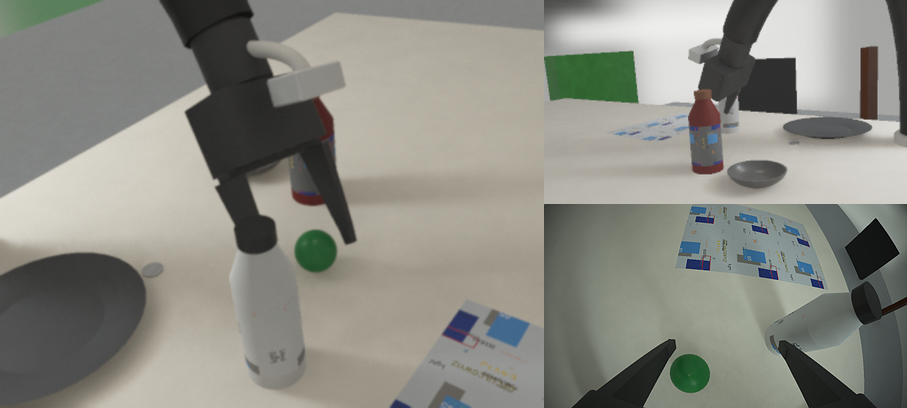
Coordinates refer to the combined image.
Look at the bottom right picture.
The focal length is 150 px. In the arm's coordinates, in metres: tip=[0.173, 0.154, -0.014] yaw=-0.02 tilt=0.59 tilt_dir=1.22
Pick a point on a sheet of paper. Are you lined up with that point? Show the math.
Sheet of paper: pixel (749, 245)
Spot straight below the gripper: (720, 349)
Gap right in the image ≈ 0.048 m
Gap up in the image ≈ 0.182 m
Image right, in the arm's axes = (cos(yaw), sin(yaw)) = (cos(-0.02), sin(-0.02)) = (1.000, -0.020)
Image up, in the arm's axes = (-sin(yaw), cos(yaw)) = (0.020, 1.000)
Move = gap right × image right + gap up × image up = 0.048 × (1.000, -0.020) + 0.182 × (0.020, 1.000) = (0.052, 0.181) m
Target = tip + move = (0.173, 0.154) + (0.052, 0.181) = (0.225, 0.335) m
Distance to move = √(0.052² + 0.181²) = 0.188 m
Lined up (within 0.02 m)? 0.188 ≥ 0.02, so no
